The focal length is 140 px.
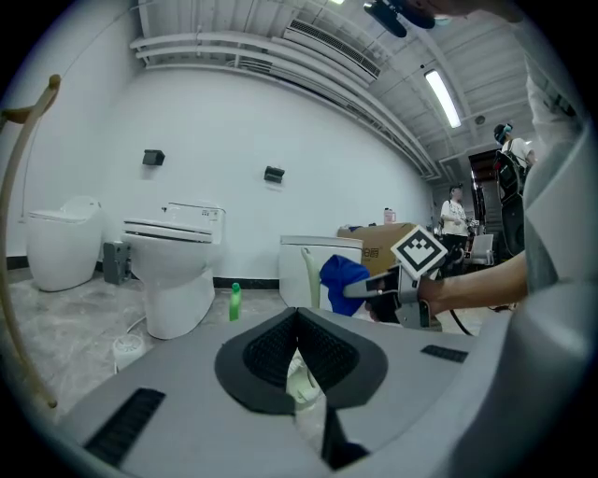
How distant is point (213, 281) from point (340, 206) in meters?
1.532

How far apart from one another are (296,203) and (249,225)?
1.700 feet

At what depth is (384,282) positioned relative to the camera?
0.676 ft

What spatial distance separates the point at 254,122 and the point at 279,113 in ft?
1.181

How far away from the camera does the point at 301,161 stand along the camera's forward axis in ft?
4.612

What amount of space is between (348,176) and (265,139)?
1104 mm

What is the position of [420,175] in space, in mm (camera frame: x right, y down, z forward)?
(3202, -1717, 2791)

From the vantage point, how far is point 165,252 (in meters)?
0.322

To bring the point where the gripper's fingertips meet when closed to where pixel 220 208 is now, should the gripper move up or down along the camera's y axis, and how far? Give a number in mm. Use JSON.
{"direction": "up", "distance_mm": 260}

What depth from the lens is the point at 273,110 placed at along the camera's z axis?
127.4cm

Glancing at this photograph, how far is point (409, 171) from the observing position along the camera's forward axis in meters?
2.523

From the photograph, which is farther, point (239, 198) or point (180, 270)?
point (239, 198)

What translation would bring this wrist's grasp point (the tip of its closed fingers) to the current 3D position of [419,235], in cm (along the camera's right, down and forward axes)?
(18.0, -6.1, 6.8)

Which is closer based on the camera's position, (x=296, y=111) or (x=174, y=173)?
(x=174, y=173)

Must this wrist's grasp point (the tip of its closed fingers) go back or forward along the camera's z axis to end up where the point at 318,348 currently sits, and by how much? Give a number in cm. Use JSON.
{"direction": "back", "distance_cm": 3.9}

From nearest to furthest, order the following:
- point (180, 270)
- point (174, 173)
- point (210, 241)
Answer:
point (180, 270), point (210, 241), point (174, 173)

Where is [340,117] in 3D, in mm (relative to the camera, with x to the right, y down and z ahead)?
(659, -1879, 1684)

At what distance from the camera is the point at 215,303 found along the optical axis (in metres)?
0.791

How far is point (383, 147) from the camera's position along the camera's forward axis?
2096mm

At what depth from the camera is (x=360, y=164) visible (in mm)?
1782

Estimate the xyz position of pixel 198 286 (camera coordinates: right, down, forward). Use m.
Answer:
(-0.498, 0.231, 0.611)

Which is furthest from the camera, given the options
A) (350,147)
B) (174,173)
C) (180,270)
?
(350,147)

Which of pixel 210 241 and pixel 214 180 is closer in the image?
pixel 210 241

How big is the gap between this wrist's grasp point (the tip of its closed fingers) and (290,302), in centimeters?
86.9

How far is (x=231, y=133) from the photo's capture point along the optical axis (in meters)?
1.108

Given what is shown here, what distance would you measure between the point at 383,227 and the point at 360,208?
784mm

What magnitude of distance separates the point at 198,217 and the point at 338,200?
1423mm
